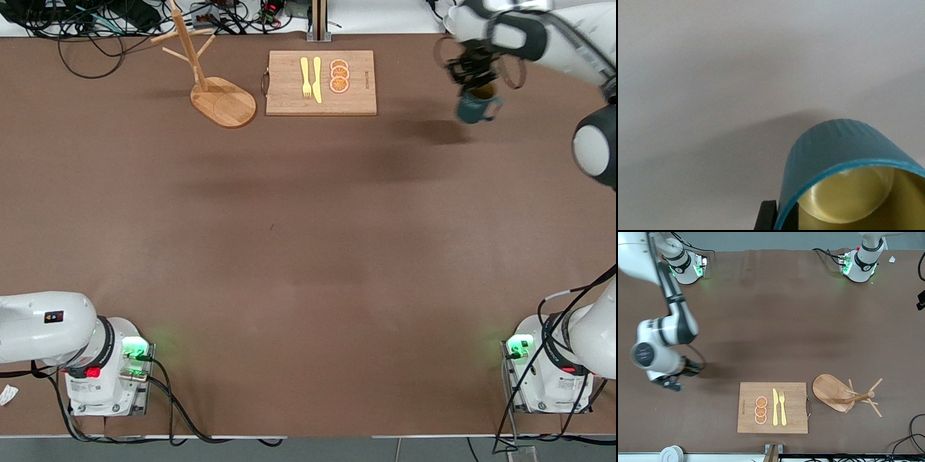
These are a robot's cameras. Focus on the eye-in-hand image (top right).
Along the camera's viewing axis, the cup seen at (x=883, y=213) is 197 millimeters out.
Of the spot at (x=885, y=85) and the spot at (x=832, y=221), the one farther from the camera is the spot at (x=885, y=85).
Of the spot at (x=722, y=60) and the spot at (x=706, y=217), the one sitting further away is the spot at (x=706, y=217).
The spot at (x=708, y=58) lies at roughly 270 millimeters from the camera.
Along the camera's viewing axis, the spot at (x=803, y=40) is 261 millimeters out.
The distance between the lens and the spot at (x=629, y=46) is 272 millimeters.
